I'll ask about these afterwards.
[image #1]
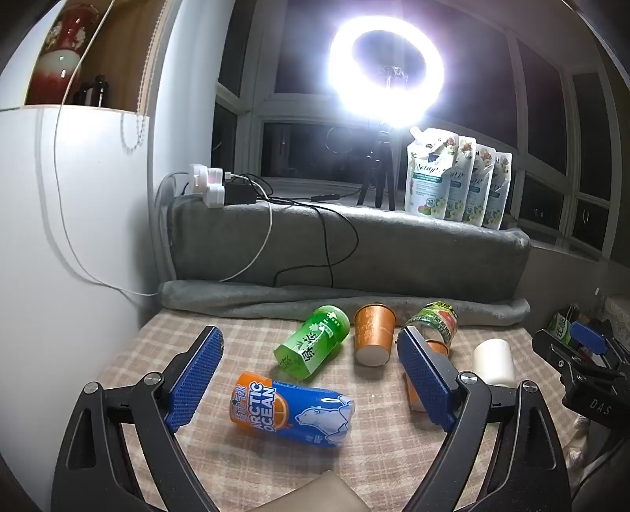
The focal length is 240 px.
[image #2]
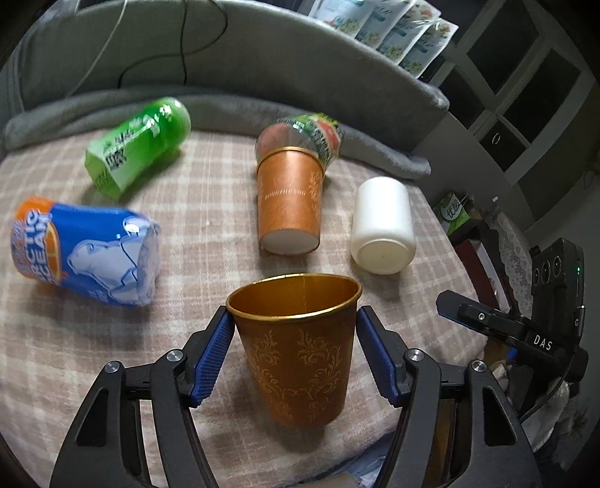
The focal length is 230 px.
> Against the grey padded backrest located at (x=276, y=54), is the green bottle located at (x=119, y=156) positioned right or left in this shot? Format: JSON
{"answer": "left"}
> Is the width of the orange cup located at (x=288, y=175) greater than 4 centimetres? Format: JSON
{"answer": true}
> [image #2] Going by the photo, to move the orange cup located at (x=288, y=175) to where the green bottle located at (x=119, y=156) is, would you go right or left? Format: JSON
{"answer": "left"}
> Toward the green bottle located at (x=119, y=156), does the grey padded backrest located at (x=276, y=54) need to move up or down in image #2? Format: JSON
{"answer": "down"}
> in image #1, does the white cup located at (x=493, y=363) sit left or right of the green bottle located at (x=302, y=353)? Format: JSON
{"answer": "right"}
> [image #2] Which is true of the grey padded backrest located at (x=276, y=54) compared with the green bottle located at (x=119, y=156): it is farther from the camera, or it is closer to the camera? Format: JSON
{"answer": "farther"}
